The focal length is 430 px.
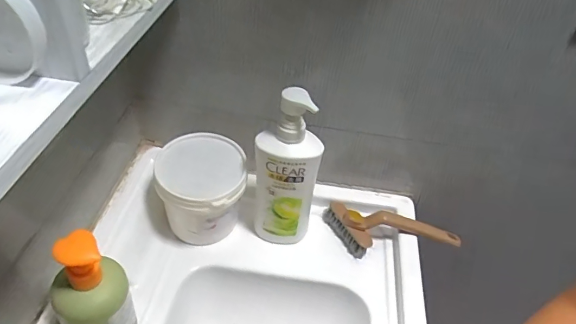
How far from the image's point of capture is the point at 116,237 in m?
0.59

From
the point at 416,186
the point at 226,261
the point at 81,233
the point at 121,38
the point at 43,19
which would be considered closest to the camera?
the point at 43,19

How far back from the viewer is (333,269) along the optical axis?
2.075 feet

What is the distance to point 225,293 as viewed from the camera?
62.1 cm

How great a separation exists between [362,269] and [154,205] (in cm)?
32.6

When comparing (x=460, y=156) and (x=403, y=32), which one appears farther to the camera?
(x=460, y=156)

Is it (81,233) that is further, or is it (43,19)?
(81,233)

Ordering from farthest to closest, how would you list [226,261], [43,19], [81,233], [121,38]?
1. [226,261]
2. [81,233]
3. [121,38]
4. [43,19]

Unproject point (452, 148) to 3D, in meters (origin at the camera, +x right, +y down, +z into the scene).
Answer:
(0.246, -0.020, 0.639)

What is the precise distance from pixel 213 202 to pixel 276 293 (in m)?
0.18

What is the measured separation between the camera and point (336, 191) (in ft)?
2.31

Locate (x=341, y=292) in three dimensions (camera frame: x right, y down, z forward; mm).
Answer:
(78, 187, 611)

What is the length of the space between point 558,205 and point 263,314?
49.5cm

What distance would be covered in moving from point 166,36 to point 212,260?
320 millimetres

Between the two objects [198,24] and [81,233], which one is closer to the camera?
[81,233]

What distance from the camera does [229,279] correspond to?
0.62 metres

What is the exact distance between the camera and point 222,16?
54.2 centimetres

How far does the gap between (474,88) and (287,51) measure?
0.26 m

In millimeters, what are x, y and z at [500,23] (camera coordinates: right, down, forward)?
(268, -176, 537)

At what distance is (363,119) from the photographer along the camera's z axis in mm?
627

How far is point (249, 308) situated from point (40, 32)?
0.47 m

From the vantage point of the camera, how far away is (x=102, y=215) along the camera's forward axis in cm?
59.5

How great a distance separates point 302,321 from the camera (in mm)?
622
